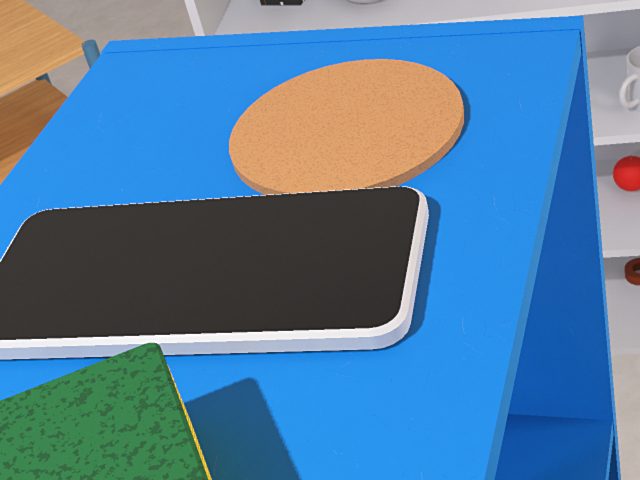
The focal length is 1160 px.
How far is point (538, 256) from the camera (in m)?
0.369
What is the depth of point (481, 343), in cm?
33.2
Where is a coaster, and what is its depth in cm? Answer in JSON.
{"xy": [347, 128], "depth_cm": 42.8}
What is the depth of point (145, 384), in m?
0.299
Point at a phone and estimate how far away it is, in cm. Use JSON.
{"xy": [215, 275], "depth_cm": 36.9}
